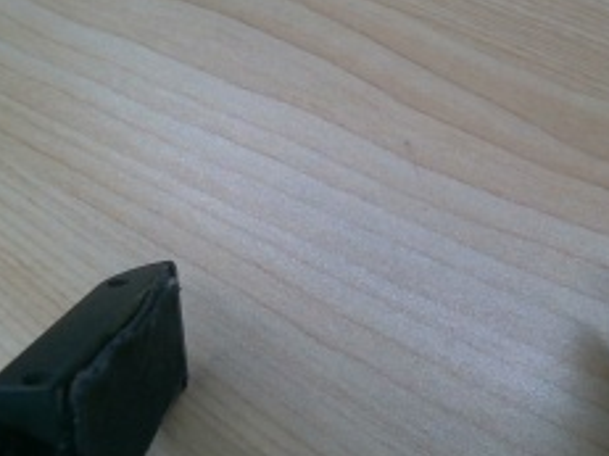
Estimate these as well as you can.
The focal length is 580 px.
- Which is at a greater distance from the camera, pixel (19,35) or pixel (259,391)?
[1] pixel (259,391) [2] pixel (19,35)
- 2
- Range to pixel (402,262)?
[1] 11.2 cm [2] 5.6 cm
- 1
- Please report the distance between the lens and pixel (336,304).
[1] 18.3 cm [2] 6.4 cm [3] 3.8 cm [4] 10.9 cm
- 4
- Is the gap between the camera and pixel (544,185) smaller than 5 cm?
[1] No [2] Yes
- 1
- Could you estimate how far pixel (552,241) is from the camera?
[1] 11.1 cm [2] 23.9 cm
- 1
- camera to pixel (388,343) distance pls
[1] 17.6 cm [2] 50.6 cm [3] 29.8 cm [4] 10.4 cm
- 4
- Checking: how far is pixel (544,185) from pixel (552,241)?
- 1.3 cm
